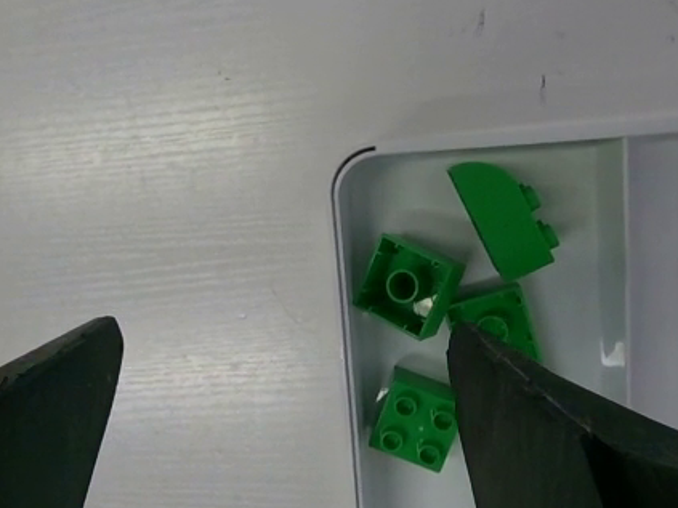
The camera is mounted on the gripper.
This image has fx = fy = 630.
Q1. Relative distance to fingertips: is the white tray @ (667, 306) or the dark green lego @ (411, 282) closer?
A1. The hand is nearer to either the white tray or the dark green lego @ (411, 282), and that one is the dark green lego.

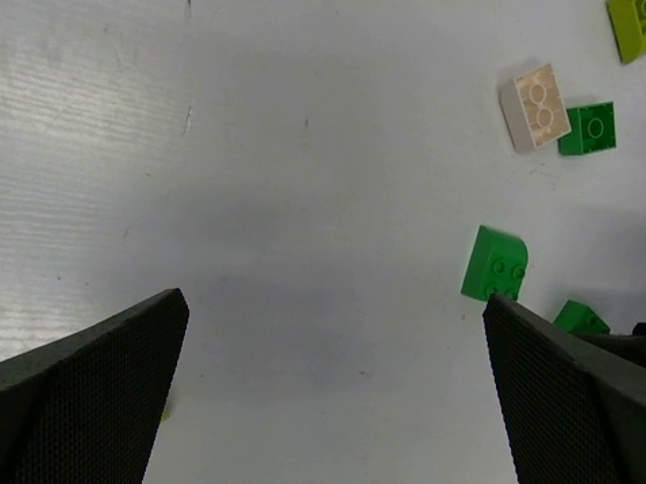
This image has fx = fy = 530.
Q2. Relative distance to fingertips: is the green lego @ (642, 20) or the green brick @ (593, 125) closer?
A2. The hand is nearer to either the green lego @ (642, 20) or the green brick @ (593, 125), and that one is the green brick.

